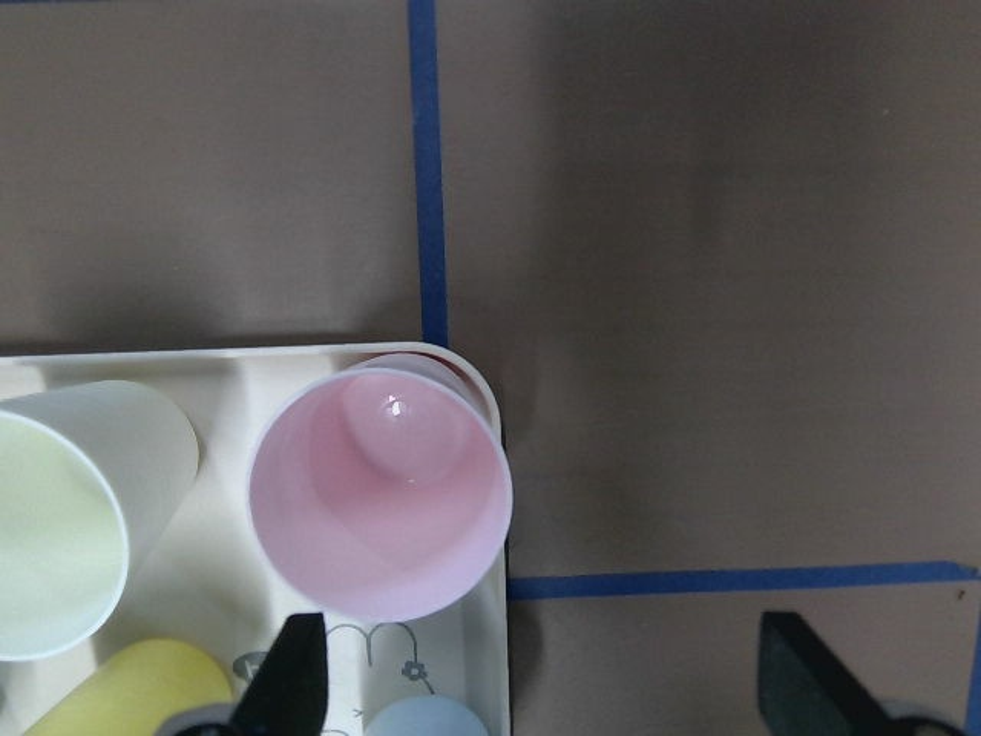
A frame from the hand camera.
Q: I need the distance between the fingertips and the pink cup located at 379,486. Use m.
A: 0.137
